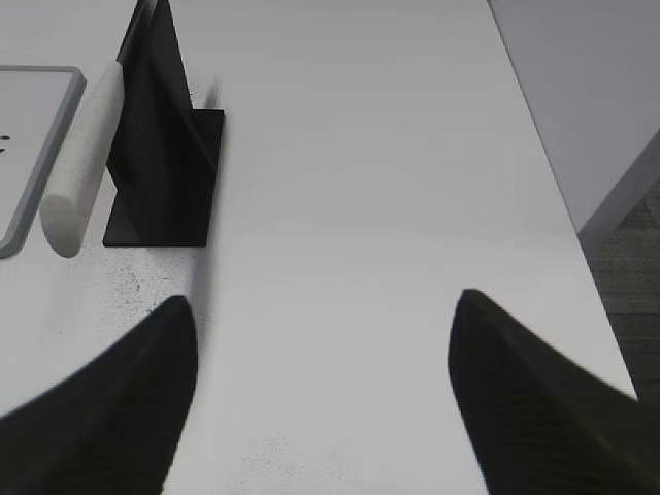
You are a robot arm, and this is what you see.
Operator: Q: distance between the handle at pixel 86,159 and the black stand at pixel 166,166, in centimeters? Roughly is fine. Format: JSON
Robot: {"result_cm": 14}
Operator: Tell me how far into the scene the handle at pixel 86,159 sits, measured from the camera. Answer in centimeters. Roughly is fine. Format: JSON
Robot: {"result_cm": 25}
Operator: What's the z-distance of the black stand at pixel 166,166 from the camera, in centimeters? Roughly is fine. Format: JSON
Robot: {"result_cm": 39}
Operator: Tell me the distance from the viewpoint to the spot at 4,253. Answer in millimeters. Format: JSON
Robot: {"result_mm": 382}
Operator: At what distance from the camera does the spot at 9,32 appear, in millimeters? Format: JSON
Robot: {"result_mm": 536}
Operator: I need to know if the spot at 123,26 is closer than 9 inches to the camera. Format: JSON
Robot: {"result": false}
